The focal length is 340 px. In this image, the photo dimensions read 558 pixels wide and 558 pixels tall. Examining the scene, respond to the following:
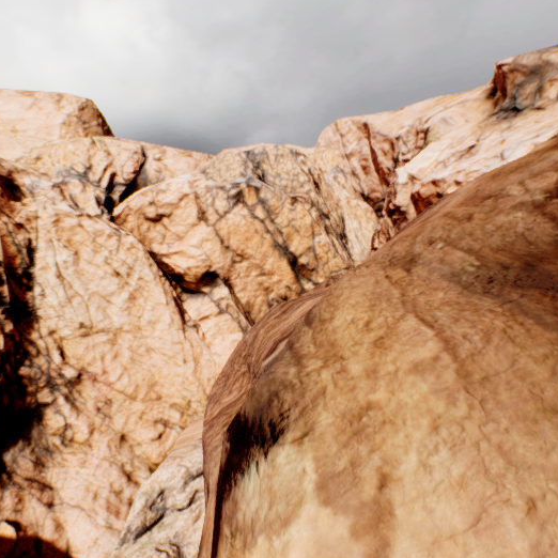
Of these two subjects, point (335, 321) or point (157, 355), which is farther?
point (157, 355)

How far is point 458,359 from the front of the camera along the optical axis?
2277 millimetres

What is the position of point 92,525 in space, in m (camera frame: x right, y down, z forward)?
(-8.57, 11.32, 15.76)

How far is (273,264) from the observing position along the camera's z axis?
102ft

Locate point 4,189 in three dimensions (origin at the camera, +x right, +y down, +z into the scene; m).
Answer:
(-17.25, -5.62, 21.52)

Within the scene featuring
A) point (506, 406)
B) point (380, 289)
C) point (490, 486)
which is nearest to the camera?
point (490, 486)

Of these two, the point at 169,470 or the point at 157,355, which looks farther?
the point at 157,355

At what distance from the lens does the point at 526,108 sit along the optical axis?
28213 millimetres

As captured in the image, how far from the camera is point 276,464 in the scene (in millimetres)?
2103

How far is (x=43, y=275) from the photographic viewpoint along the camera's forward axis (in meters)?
21.0

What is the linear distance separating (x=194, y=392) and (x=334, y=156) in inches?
1478

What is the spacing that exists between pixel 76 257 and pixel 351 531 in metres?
25.6

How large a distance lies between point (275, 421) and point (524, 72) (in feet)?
128

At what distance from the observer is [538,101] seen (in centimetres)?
2767

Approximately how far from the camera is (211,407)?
892 centimetres

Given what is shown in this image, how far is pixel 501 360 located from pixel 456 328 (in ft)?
1.43

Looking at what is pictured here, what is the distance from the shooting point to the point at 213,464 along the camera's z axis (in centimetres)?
677

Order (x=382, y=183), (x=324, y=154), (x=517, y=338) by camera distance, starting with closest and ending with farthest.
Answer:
(x=517, y=338) → (x=382, y=183) → (x=324, y=154)

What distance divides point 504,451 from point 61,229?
26718 millimetres

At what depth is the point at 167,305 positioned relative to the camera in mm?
25994

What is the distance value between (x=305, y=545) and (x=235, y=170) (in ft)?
106

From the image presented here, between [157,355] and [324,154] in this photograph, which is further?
[324,154]

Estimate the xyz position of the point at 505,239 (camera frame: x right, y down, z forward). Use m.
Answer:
(2.52, -0.43, 3.80)
